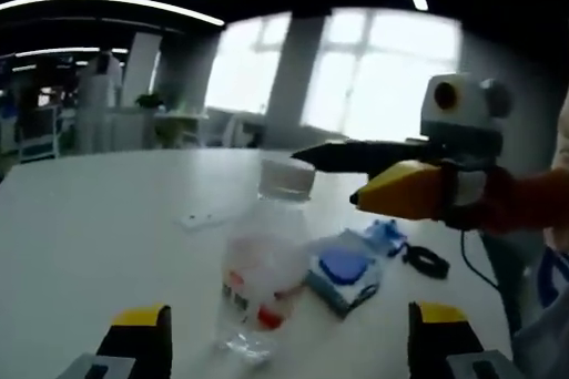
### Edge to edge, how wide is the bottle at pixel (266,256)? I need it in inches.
2.1in

